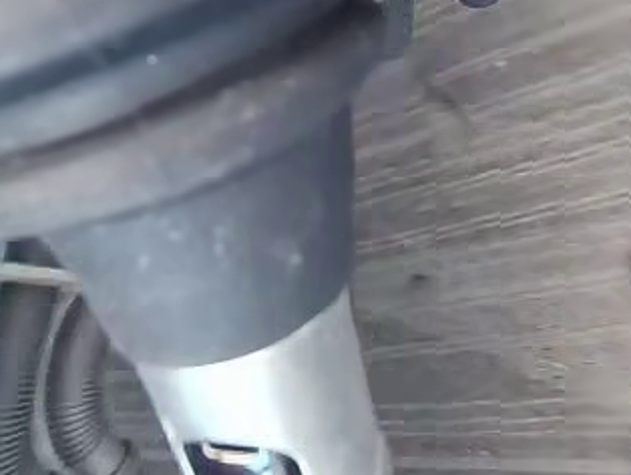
How far off is pixel (597, 262) from whoever took this picture? (Unit: cm) 57.0 cm
Could you estimate how far pixel (573, 230) is from the camera? (Unit: cm) 57.4 cm
Say which is nearer to the lens: pixel (362, 417) or pixel (457, 310). pixel (362, 417)
Pixel (515, 172) is less than 30 cm from camera, true? Write 1 for yes and 0 for no. 0
What's the depth of pixel (230, 292) in this frame? (Unit: cm) 6.2 cm
please estimate depth for pixel (175, 302)
(Unit: cm) 6.1 cm
